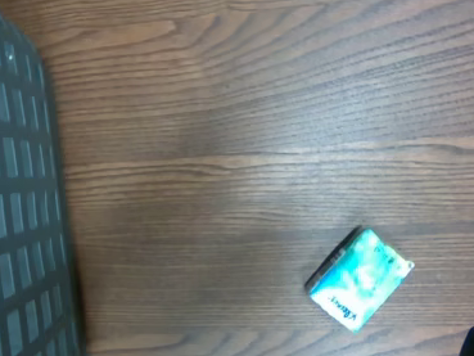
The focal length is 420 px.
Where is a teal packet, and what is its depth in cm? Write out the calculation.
Location: (365, 269)
Edges: (327, 313), (386, 245)
Size in the image = sqrt((386 - 327)^2 + (313 - 245)^2) = 90 px
Physical size ≈ 7.3 cm
Distance = focal length * physical size / size in the image = 420 * 7.3 / 90 = 34.1 cm
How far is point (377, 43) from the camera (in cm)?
34.8
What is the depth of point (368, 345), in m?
0.368
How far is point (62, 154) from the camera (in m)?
0.384
